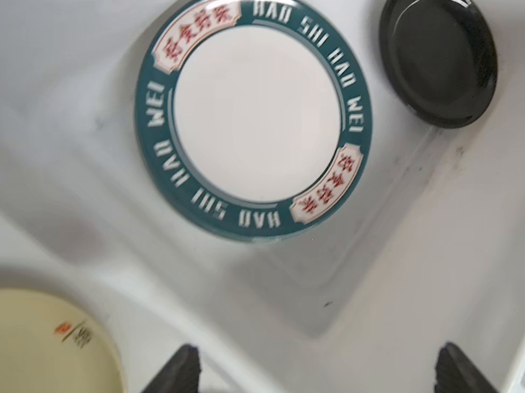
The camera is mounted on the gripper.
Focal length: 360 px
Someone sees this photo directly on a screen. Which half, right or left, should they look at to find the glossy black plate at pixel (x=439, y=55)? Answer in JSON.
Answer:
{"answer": "right"}
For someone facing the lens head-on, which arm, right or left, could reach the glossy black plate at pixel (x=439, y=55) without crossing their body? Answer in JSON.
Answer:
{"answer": "left"}
